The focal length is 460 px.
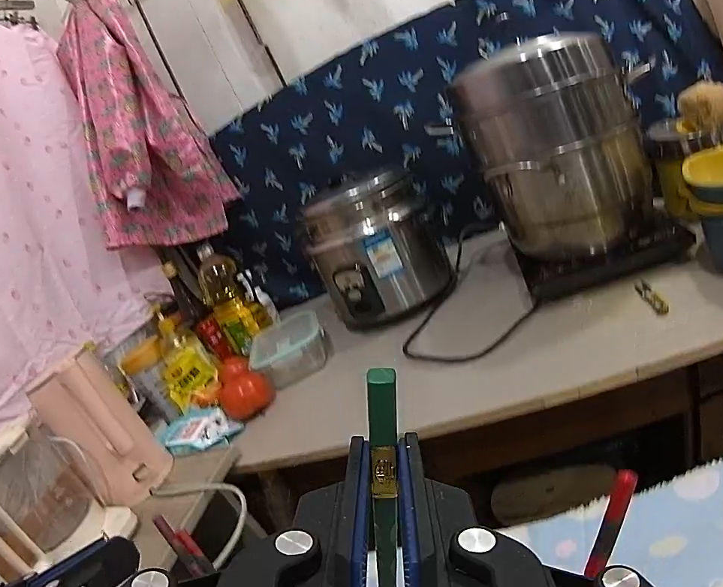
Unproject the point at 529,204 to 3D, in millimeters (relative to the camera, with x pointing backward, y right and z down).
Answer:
(-636, 241, -132)

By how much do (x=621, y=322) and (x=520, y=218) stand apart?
0.732ft

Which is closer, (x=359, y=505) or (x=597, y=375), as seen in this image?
(x=359, y=505)

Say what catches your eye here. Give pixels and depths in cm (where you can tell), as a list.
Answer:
- green chopstick (383, 426)
- red chopstick (612, 520): 15.0 cm

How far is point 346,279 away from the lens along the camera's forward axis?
2.703 ft

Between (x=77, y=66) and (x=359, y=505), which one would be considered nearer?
(x=359, y=505)

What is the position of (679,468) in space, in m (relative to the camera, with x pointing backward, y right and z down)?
(-0.701, 0.615, 0.326)

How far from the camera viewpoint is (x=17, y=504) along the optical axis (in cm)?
45.5

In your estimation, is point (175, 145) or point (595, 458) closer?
point (595, 458)

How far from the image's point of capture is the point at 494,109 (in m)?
0.595

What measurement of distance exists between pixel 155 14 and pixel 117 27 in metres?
0.214

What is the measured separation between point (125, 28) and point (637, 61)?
1164 millimetres

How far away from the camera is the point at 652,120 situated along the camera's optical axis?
76.5cm

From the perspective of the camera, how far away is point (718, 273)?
513 mm

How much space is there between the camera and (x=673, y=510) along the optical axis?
0.963 ft

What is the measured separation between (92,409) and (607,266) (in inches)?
29.83

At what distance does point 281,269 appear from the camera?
1233 millimetres

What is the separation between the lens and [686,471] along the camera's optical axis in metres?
0.651
